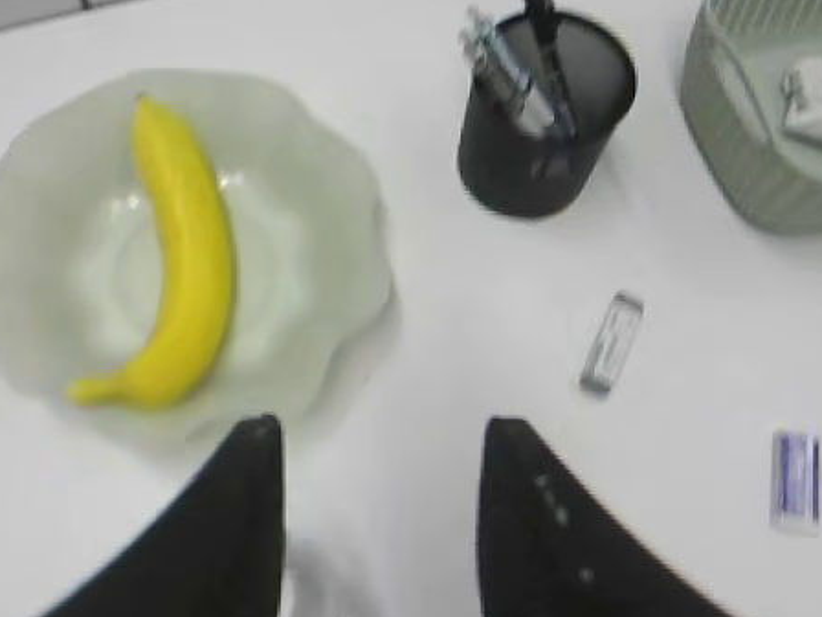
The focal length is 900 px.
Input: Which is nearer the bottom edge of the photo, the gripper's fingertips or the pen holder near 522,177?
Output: the gripper's fingertips
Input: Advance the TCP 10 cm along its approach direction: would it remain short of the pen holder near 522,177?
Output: yes
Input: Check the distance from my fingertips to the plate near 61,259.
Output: 41.2 cm
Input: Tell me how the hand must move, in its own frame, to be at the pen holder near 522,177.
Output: right 8.0 cm / down 6.6 cm / forward 36.0 cm
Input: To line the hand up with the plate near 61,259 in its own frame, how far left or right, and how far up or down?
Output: left 17.0 cm / down 11.3 cm
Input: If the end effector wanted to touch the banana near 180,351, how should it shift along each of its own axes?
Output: left 9.5 cm / down 13.7 cm / forward 29.7 cm
